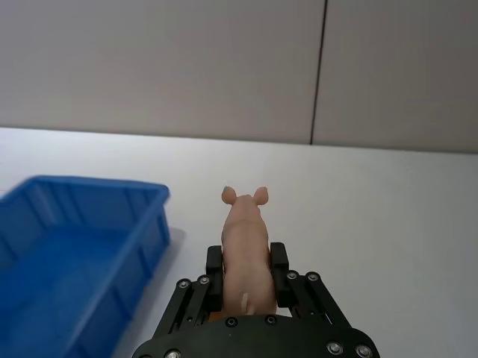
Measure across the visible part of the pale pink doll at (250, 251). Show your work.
Physical size ≈ 2.6 cm
Edges: (222, 251), (269, 251)
Apparent size = 269 − 222 = 47 px
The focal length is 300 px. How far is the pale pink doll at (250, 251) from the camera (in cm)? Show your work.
Distance from the camera = focal length × physical size / apparent size = 300 × 2.6 / 47 = 16.6 cm
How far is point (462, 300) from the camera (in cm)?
27.8
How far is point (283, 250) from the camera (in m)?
0.162
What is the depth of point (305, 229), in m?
0.364
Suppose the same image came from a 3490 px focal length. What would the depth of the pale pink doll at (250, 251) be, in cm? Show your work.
Distance from the camera = focal length × physical size / apparent size = 3490 × 2.6 / 47 = 193.1 cm
